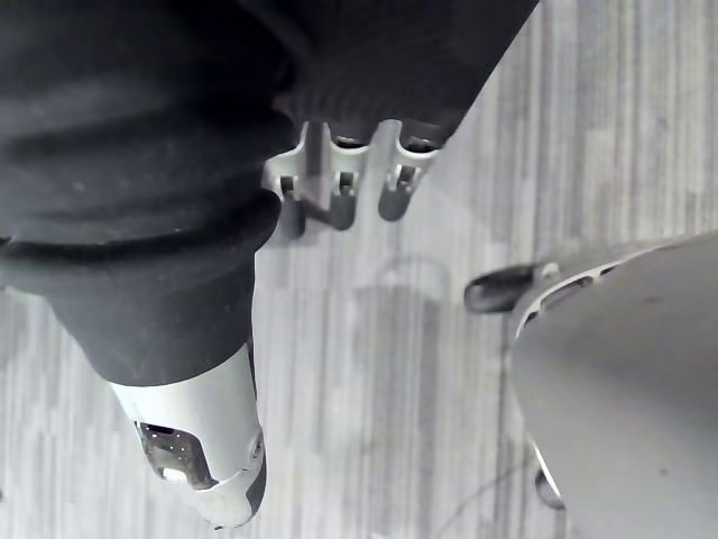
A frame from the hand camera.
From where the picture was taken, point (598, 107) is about 0.548 meters away.
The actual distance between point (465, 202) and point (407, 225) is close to 0.109 meters.
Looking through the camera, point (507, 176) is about 0.597 meters away.
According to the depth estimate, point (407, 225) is 0.631 meters from the camera.
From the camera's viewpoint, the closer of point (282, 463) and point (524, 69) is point (524, 69).
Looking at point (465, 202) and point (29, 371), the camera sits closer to point (465, 202).
